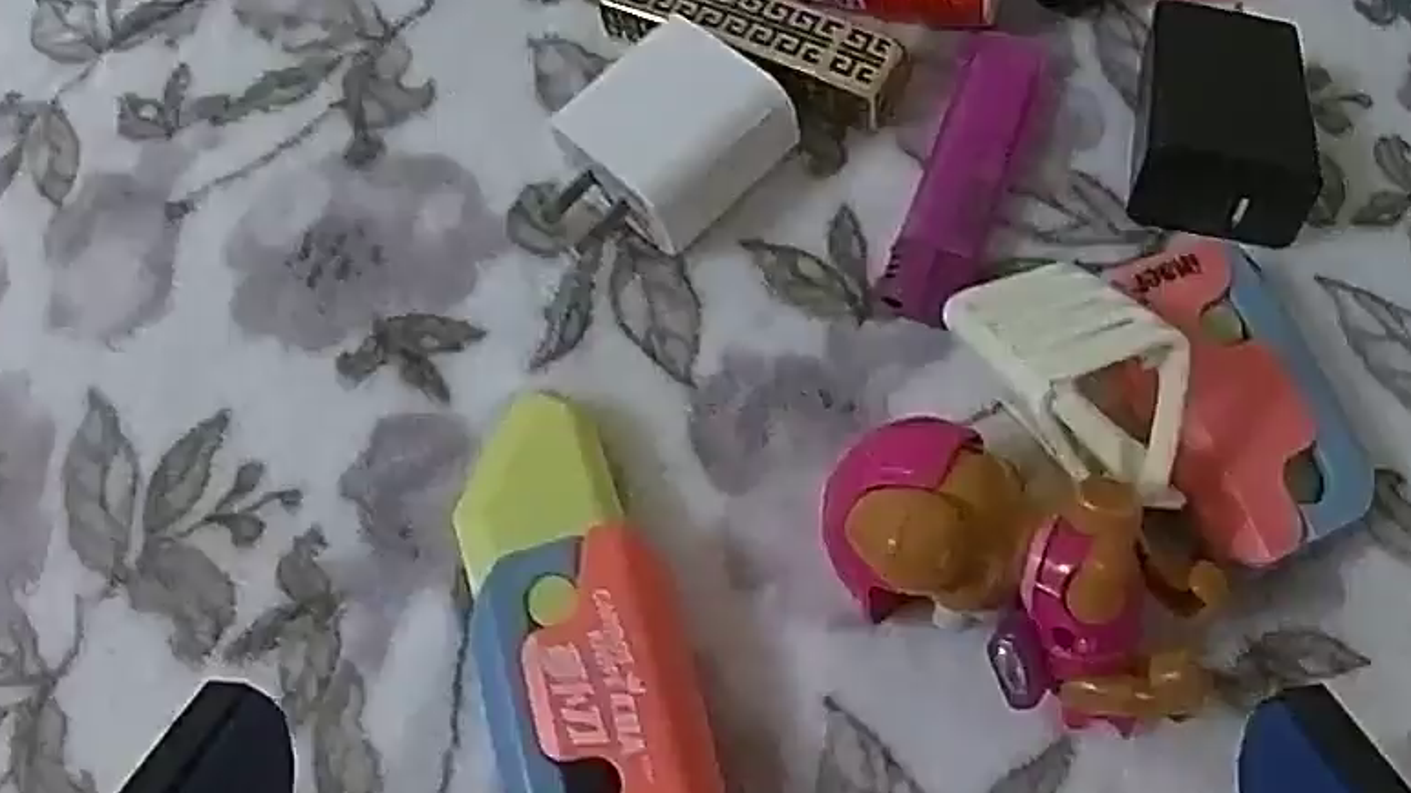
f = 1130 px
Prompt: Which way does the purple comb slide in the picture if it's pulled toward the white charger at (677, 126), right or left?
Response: Left

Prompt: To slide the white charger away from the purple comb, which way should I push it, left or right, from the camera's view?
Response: Left

